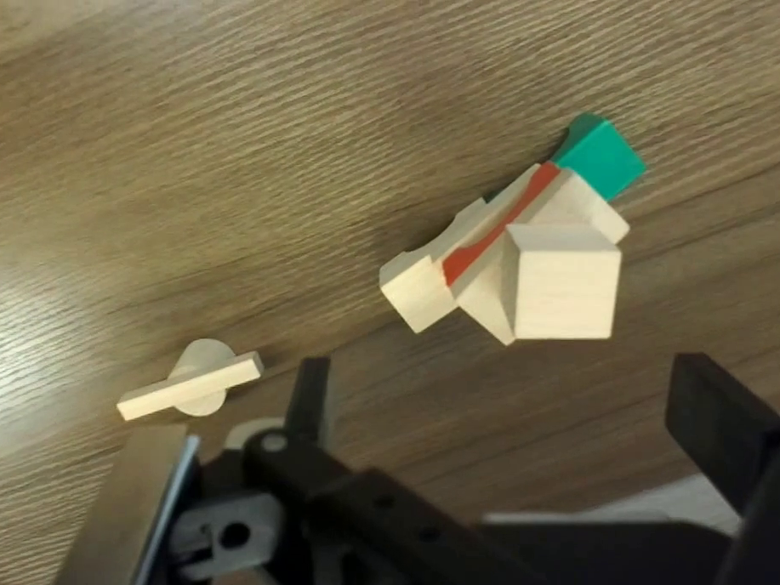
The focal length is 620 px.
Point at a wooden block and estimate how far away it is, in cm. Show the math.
Pixel: (557, 258)
Edge pixels: (560, 225), (560, 338)
Span in the image = 338 − 225 = 113 px
Actual span ≈ 3.7 cm
Depth = focal length × actual span ÷ span in the image = 620 × 3.7 ÷ 113 = 20.3 cm
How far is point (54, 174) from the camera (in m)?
0.295
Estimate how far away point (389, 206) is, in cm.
30.2
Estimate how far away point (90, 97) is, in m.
0.281
